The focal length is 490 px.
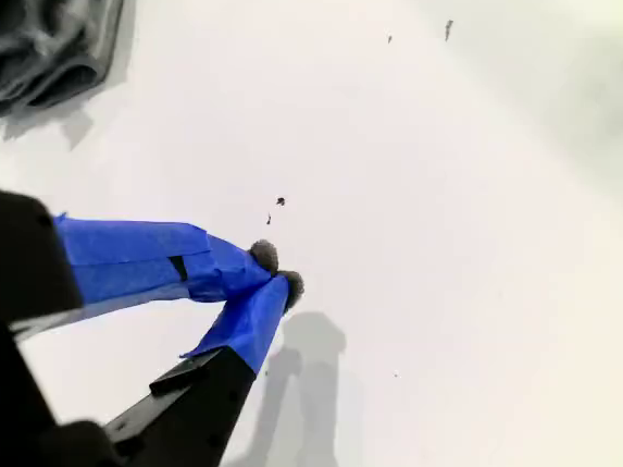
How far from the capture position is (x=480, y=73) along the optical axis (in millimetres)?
167

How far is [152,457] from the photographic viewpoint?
0.250ft

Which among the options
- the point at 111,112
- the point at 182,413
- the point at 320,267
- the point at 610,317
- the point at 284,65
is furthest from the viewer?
the point at 111,112

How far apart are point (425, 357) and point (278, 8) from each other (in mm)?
176

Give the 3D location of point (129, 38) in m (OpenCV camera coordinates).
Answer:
(-0.107, -0.115, 0.293)

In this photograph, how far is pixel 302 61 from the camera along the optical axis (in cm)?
21.4

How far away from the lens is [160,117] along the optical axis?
9.82 inches

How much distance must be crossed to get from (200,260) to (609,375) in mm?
104

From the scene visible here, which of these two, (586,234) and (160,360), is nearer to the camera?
(586,234)

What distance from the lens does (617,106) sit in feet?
0.465

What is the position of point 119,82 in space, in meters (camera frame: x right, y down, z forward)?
(-0.109, -0.086, 0.281)

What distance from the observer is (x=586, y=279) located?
132 millimetres

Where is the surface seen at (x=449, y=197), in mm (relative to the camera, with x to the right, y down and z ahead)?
(45, -12, 158)

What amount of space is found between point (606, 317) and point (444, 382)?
0.046 metres

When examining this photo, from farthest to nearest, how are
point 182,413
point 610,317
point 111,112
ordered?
1. point 111,112
2. point 610,317
3. point 182,413

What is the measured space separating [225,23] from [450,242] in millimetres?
170

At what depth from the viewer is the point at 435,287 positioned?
0.495ft

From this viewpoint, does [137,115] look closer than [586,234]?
No

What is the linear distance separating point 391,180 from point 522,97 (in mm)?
49

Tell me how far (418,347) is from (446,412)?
0.063 feet

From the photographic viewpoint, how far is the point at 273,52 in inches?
8.86

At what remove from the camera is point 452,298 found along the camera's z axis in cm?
14.7

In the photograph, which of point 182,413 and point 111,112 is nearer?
point 182,413
